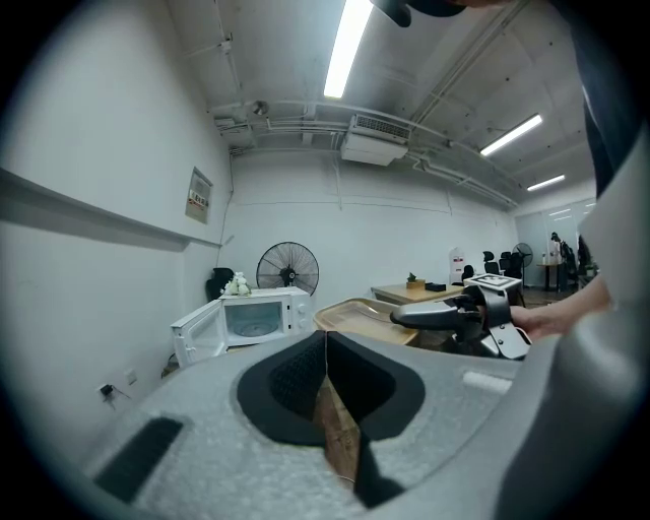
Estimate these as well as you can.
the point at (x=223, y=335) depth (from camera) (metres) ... 0.59
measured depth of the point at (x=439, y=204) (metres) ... 2.83
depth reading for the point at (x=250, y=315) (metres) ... 0.91
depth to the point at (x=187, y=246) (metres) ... 1.30
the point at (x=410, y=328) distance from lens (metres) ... 0.17
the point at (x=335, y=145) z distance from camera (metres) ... 2.31
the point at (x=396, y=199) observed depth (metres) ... 2.63
